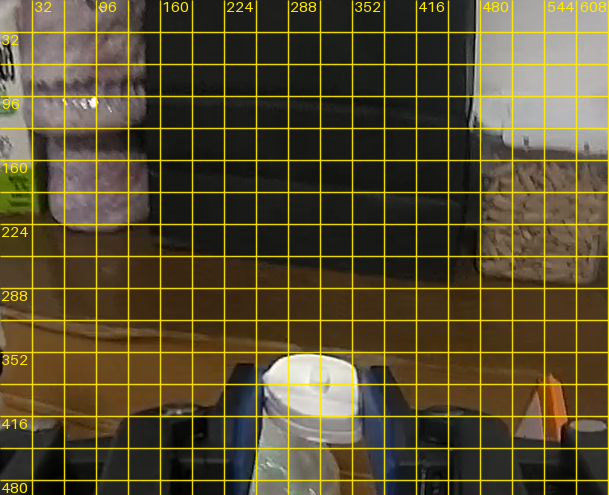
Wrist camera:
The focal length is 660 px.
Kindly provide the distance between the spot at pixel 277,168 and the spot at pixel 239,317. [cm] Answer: 12.1
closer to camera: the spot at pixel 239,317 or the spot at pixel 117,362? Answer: spot at pixel 117,362
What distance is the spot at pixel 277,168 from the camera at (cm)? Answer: 50.0
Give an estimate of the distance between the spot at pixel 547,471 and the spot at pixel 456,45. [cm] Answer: 37.8
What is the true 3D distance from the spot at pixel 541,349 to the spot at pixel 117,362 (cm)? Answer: 26.0
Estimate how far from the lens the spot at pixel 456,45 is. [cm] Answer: 41.9
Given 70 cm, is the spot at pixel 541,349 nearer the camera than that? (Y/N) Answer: Y
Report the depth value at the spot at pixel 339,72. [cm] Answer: 45.8
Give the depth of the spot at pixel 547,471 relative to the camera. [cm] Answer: 8.6
